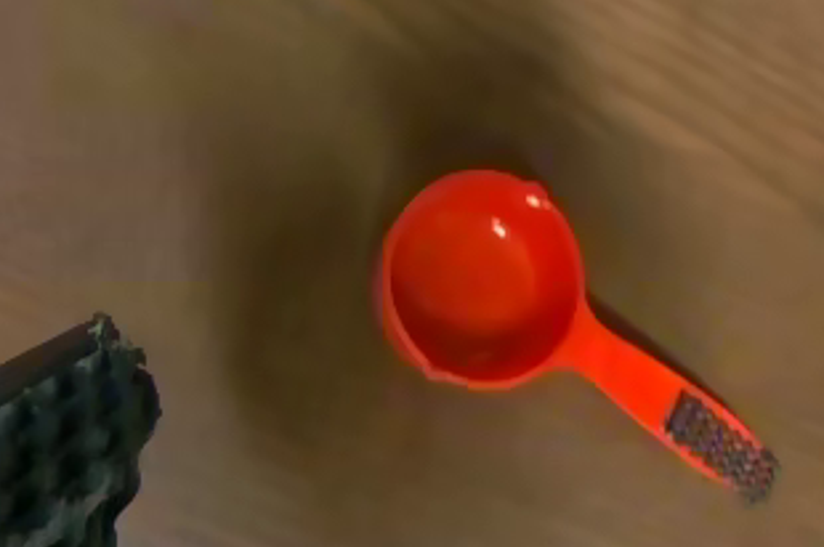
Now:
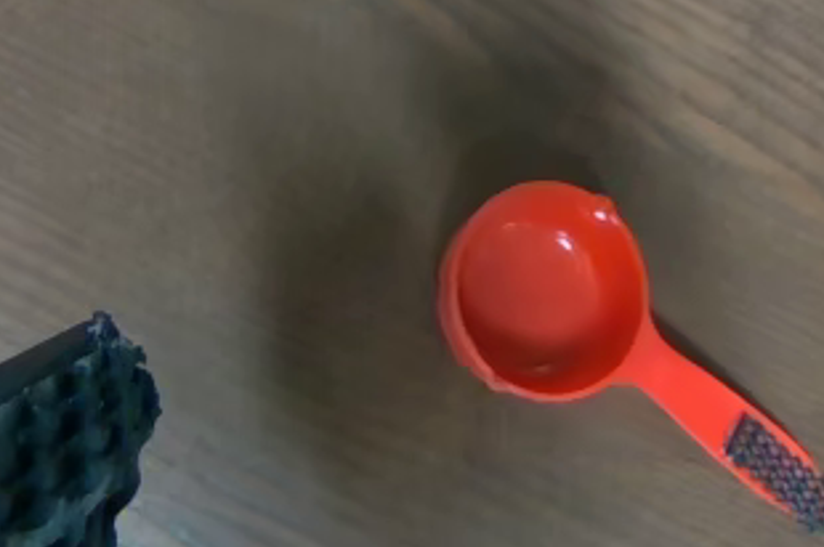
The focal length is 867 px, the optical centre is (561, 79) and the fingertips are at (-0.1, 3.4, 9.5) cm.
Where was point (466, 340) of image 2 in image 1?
[402, 332]
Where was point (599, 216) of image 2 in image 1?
[532, 203]
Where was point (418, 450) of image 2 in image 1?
[359, 443]
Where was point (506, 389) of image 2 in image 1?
[443, 378]
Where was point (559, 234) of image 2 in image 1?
[493, 222]
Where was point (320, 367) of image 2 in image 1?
[258, 368]
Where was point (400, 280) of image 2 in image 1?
[337, 276]
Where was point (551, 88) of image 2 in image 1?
[484, 78]
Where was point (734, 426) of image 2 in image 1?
[674, 404]
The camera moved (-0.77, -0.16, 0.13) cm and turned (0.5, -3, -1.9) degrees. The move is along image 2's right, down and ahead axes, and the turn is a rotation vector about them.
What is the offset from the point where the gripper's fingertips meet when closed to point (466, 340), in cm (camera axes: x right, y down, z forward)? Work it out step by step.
Match in image 1: (402, 332)
Lens distortion: small
With the camera's turn undone = (402, 332) rotated by (-0.5, 3, 1.9) degrees = (440, 333)
Parallax in x = 440 − 466 = -26 px
Pixels from centre = 440 − 561 = -121 px
Depth = (focal length × move right − pixels from centre × move ahead) ÷ parallax = (867 × (-0.77) − (-121) × 0.13) ÷ (-26) = (-667.59 − (-15.73)) ÷ (-26) = -651.86 ÷ (-26) = 25.1 cm
Right of the camera = (x − centre x) × depth ÷ focal length = (466 − 561) × 25.1 ÷ 867 = -2.8 cm
Down from the camera = (y − centre y) × depth ÷ focal length = (340 − 79) × 25.1 ÷ 867 = 7.6 cm
From the fingertips = (right, down, depth) − fingertips = (-2.8, 7.6, 25.1) − (-0.1, 3.4, 9.5) = (-2.7, 4.2, 15.6) cm
Between the fingers? no
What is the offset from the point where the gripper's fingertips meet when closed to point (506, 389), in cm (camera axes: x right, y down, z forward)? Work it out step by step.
Match in image 1: (443, 378)
Lens distortion: small
With the camera's turn undone = (443, 378) rotated by (-0.5, 3, 1.9) degrees = (479, 381)
Parallax in x = 479 − 506 = -27 px
Pixels from centre = 479 − 561 = -82 px
Depth = (focal length × move right − pixels from centre × move ahead) ÷ parallax = (867 × (-0.77) − (-82) × 0.13) ÷ (-27) = (-667.59 − (-10.66)) ÷ (-27) = -656.93 ÷ (-27) = 24.3 cm
Right of the camera = (x − centre x) × depth ÷ focal length = (506 − 561) × 24.3 ÷ 867 = -1.5 cm
Down from the camera = (y − centre y) × depth ÷ focal length = (389 − 79) × 24.3 ÷ 867 = 8.7 cm
From the fingertips = (right, down, depth) − fingertips = (-1.5, 8.7, 24.3) − (-0.1, 3.4, 9.5) = (-1.4, 5.3, 14.8) cm
Between the fingers? no
